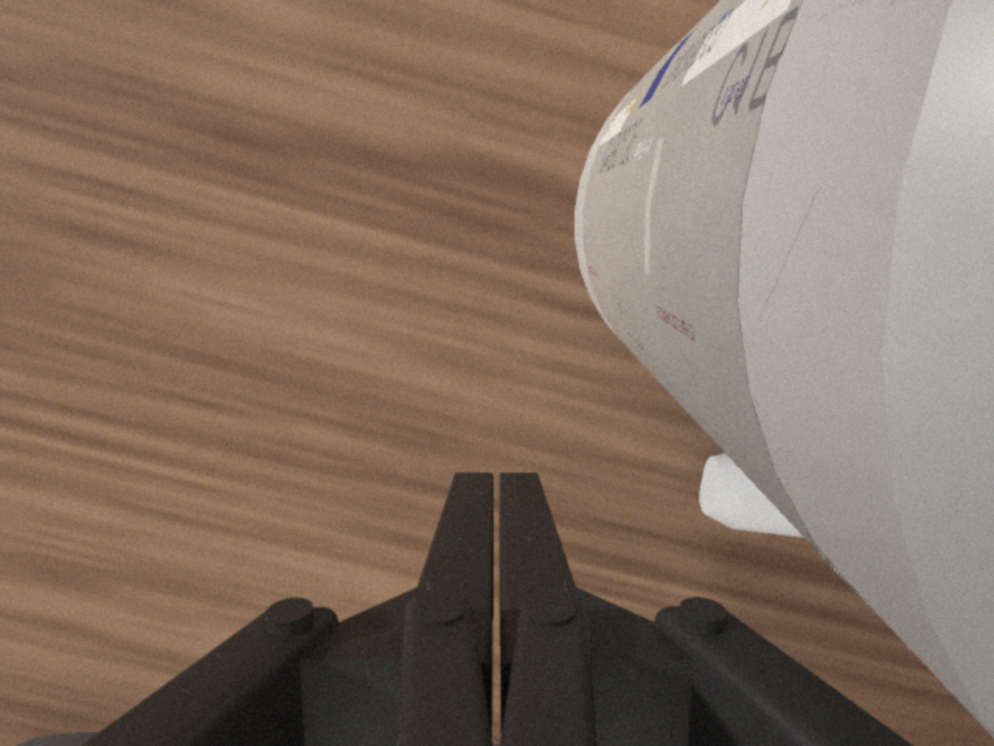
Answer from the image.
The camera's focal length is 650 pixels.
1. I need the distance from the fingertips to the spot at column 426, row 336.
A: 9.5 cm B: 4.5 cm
B
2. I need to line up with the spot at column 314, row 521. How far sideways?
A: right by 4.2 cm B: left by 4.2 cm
B
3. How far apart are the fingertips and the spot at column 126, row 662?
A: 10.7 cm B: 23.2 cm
A
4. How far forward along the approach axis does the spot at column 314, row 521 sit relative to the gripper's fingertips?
3.1 cm
